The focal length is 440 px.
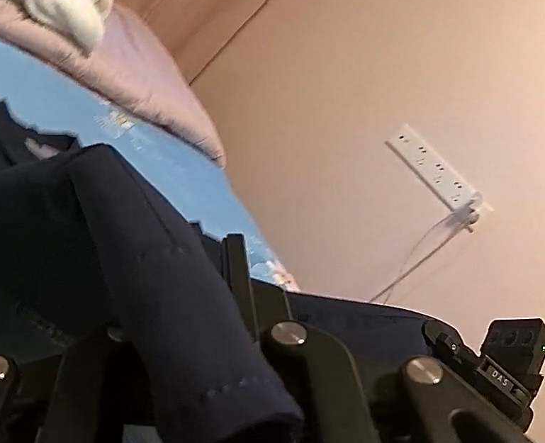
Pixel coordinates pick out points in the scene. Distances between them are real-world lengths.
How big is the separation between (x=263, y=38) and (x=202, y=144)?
2.349 feet

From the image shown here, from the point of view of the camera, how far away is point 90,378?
0.233ft

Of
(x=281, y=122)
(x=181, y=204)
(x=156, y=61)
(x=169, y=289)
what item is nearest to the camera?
(x=169, y=289)

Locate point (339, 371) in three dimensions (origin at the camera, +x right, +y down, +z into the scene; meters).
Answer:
(0.013, 0.028, 0.078)

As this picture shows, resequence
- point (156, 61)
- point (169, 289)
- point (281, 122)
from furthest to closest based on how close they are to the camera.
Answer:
1. point (281, 122)
2. point (156, 61)
3. point (169, 289)

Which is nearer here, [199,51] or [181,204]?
[181,204]

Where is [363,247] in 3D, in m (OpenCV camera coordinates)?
(0.286, 0.085, 1.366)

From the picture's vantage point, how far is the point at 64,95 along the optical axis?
0.73 m

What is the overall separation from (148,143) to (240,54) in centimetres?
86.5

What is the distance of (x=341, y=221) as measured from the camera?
1409 mm

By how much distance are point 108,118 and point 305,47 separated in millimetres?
944

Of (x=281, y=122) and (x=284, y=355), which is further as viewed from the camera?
(x=281, y=122)

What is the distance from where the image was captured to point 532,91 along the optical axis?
116.9cm

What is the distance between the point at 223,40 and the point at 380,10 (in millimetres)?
611

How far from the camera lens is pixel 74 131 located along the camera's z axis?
2.238ft

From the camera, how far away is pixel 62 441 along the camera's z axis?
0.06 metres

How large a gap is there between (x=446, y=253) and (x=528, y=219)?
10.84 inches

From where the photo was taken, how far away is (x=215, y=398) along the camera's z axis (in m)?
0.07

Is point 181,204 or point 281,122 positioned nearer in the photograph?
point 181,204

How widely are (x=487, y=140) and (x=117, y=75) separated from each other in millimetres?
1076

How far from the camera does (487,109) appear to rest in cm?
123.9

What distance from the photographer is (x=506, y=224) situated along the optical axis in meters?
1.18

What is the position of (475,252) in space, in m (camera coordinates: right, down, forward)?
(0.606, 0.113, 1.214)
